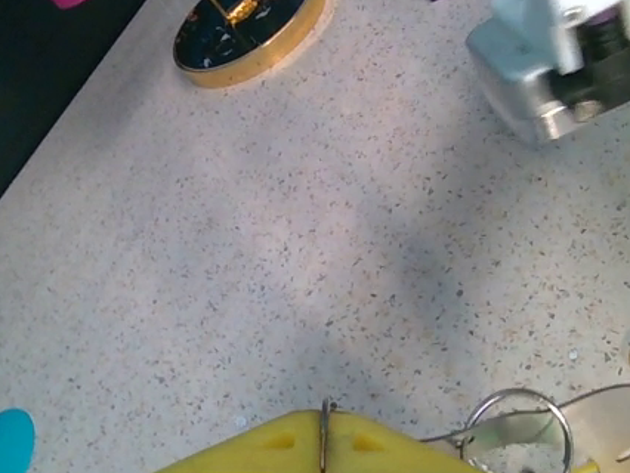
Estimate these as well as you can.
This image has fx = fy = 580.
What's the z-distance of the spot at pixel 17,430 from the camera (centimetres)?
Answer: That's 39.5 cm.
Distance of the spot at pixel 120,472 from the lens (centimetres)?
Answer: About 33.7 cm from the camera.
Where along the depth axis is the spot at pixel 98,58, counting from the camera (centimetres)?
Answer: It's about 67.3 cm away.
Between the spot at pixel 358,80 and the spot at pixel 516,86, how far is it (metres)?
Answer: Just about 0.296 m.
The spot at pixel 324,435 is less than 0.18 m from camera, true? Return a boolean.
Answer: true
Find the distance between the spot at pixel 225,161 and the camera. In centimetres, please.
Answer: 44.9 cm.
